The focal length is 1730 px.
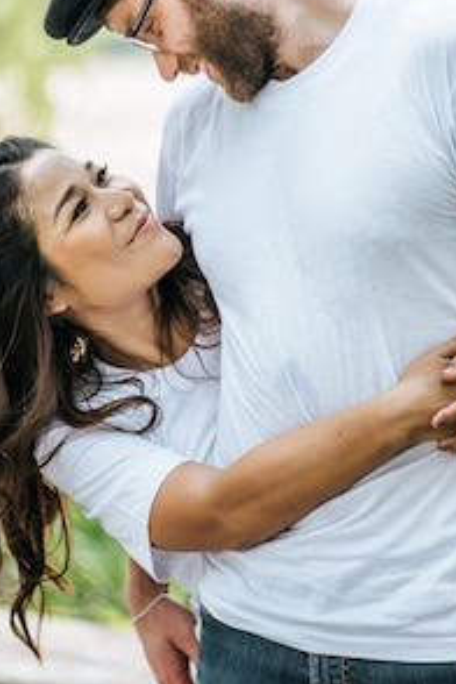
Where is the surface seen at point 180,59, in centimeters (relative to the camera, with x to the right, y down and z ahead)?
(-5, -29, 176)

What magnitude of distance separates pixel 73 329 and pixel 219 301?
0.66 feet

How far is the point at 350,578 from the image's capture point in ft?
5.55

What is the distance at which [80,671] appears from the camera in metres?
3.14

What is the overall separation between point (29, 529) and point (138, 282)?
1.08 ft

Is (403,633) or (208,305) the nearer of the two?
(403,633)

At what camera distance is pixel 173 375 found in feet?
6.33

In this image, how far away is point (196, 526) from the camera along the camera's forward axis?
1758 millimetres

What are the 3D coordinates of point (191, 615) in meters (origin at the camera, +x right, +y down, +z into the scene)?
(-0.04, 0.32, 2.08)

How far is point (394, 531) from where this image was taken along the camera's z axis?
1673 mm

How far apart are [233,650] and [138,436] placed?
0.24m

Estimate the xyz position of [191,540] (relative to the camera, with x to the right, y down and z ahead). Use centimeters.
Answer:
(-4, 20, 178)

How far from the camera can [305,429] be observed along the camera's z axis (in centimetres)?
166

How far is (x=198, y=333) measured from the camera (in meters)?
1.96

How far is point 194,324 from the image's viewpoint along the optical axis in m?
1.96

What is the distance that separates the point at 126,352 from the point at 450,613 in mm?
493

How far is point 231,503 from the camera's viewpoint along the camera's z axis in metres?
1.72

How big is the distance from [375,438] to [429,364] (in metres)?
0.09

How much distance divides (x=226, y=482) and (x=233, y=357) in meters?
0.15
